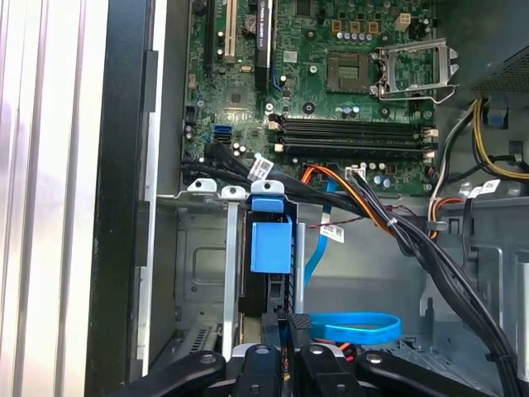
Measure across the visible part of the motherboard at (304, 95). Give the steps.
Real span ≈ 22.9 cm
Endpoints: (185, 95), (426, 97)
Span in pixels = √((426 − 185)² + (97 − 95)²) = 241 px
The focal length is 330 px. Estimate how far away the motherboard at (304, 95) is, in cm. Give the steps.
Distance = focal length × real span / span in pixels = 330 × 22.9 / 241 = 31.4 cm
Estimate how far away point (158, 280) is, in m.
0.248
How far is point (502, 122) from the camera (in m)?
0.336
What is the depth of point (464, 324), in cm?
27.3
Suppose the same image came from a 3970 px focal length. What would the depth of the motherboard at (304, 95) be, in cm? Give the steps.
Distance = focal length × real span / span in pixels = 3970 × 22.9 / 241 = 377.2 cm
